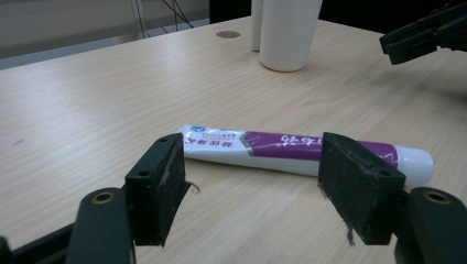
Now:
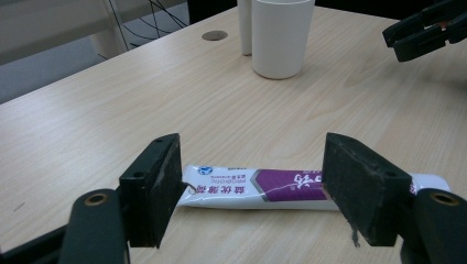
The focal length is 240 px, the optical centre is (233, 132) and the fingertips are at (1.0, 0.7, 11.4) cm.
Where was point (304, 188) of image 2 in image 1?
[290, 147]
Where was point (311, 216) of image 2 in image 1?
[295, 180]
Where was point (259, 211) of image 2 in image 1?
[244, 169]
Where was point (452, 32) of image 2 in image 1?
[442, 36]
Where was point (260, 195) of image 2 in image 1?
[246, 149]
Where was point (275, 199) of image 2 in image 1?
[261, 154]
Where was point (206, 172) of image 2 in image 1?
[198, 130]
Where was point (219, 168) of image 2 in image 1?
[212, 129]
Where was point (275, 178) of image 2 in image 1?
[263, 137]
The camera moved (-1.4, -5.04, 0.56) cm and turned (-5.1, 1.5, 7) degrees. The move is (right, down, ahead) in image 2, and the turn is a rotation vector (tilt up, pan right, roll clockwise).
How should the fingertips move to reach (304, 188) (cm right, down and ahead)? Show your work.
Match in image 1: (290, 147)
Lens distortion: small
Without the rotation = (290, 147) rotated by (5.1, -1.5, -7) degrees = (283, 119)
Shift in y = 119 - 188 = -69 px
Pixels from centre = 119 - 132 = -13 px
Depth = (focal length · move down - pixels from centre · move ahead) / shift = (240 · (-5.04) - (-13) · 0.56) / (-69) = (-1209.6 - (-7.28)) / (-69) = -1202.32 / (-69) = 17.4 cm
Right of the camera = (x - centre x) · depth / focal length = (304 - 233) · 17.4 / 240 = 5.1 cm
Down from the camera = (y - centre y) · depth / focal length = (188 - 132) · 17.4 / 240 = 4.1 cm
Offset = (right, down, depth) - fingertips = (5.1, 4.1, 17.4) - (1.0, 0.7, 11.4) = (4.1, 3.4, 6.0) cm
Between the fingers? no
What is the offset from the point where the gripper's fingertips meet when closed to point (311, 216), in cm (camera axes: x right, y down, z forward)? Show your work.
Match in image 1: (295, 180)
Lens distortion: small
Without the rotation = (295, 180) rotated by (5.1, -1.5, -7) degrees = (292, 151)
Shift in y = 151 - 216 = -65 px
Pixels from centre = 151 - 132 = 19 px
Depth = (focal length · move down - pixels from centre · move ahead) / shift = (240 · (-5.04) - 19 · 0.56) / (-65) = (-1209.6 - 10.64) / (-65) = -1220.24 / (-65) = 18.8 cm
Right of the camera = (x - centre x) · depth / focal length = (311 - 233) · 18.8 / 240 = 6.1 cm
Down from the camera = (y - centre y) · depth / focal length = (216 - 132) · 18.8 / 240 = 6.6 cm
Offset = (right, down, depth) - fingertips = (6.1, 6.6, 18.8) - (1.0, 0.7, 11.4) = (5.1, 5.9, 7.4) cm
Between the fingers? no
